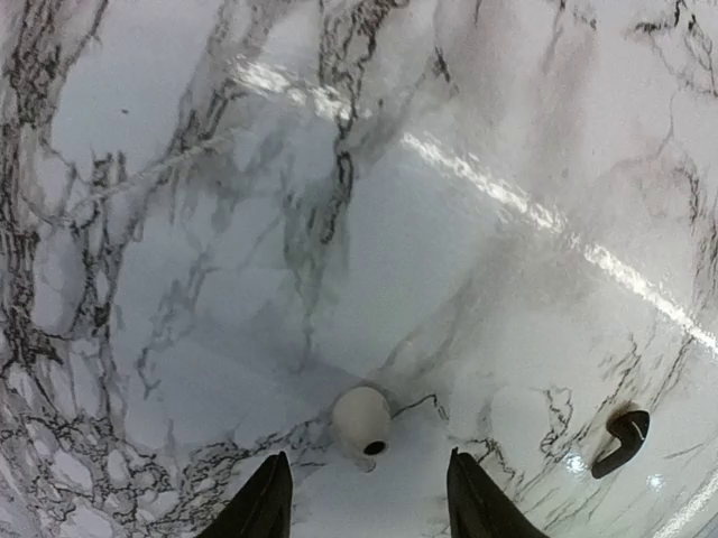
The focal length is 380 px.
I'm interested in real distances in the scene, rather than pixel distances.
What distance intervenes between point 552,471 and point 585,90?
4.81 inches

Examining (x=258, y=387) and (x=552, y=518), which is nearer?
(x=258, y=387)

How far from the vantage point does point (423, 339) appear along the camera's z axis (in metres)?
0.09

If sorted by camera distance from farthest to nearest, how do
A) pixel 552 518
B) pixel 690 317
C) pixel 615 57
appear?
pixel 552 518 → pixel 690 317 → pixel 615 57

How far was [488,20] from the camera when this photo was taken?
0.229 feet

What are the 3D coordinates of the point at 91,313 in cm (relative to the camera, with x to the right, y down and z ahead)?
(-8.1, 1.1, 9.2)

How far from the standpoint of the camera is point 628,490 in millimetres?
121

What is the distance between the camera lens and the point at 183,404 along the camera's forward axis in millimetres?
101

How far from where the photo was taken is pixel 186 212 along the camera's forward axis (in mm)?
83

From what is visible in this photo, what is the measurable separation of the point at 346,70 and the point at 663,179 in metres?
0.09

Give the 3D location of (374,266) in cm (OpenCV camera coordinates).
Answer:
(0.2, -0.2, 8.8)

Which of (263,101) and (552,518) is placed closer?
(263,101)

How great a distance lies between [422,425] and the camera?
10.3 centimetres

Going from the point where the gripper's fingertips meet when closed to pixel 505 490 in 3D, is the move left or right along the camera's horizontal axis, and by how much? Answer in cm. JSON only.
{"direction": "right", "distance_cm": 4.9}

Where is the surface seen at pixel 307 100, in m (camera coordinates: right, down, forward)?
(-0.013, -0.039, 0.076)

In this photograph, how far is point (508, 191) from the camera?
3.25 inches

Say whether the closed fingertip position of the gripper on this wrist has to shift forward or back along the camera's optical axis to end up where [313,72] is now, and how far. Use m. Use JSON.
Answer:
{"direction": "back", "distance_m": 0.019}

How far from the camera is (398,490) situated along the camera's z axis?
0.368 feet

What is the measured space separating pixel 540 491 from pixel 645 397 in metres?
0.05

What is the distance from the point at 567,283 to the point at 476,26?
67mm

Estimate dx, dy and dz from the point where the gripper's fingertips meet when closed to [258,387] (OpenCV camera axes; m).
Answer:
(-0.031, -0.023, 0.006)

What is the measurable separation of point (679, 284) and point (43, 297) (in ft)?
0.66

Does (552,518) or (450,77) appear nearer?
(450,77)

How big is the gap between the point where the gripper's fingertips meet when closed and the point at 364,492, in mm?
27

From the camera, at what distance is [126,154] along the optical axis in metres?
0.08

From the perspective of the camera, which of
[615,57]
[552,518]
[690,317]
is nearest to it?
[615,57]

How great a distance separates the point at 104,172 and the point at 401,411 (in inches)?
4.06
